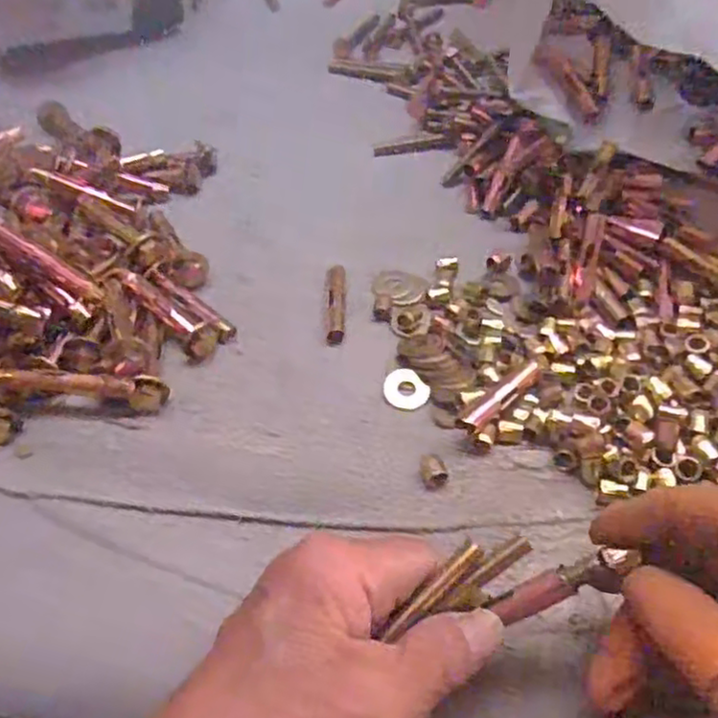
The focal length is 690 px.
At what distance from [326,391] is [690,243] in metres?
0.200

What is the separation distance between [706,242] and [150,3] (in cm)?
42.7

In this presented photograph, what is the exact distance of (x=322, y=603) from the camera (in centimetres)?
19.2

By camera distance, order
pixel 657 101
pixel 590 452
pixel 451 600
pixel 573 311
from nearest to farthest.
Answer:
pixel 451 600
pixel 590 452
pixel 573 311
pixel 657 101

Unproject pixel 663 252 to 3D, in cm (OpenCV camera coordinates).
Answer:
(15.4, -5.4, 34.8)

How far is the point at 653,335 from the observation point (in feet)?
1.062

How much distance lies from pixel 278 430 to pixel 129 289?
0.111 metres

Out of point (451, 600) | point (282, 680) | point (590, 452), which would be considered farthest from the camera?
point (590, 452)

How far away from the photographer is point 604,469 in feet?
0.918

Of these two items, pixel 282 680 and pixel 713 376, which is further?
pixel 713 376

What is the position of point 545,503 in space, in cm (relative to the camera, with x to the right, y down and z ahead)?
(7.4, 5.8, 27.4)

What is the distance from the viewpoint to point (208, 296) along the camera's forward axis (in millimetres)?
355

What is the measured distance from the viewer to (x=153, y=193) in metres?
0.405

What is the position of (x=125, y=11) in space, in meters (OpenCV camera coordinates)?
(-0.174, -0.259, 0.510)

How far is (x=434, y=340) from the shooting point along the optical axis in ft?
1.085

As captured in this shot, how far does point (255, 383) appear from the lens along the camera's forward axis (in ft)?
1.060

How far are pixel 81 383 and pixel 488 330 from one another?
0.190 metres

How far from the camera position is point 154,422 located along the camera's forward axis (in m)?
0.306

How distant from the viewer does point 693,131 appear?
0.391 metres

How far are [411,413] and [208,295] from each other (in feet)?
0.412

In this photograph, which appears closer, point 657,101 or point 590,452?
point 590,452

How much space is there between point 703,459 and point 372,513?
134 millimetres

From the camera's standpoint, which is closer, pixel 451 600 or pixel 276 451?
pixel 451 600
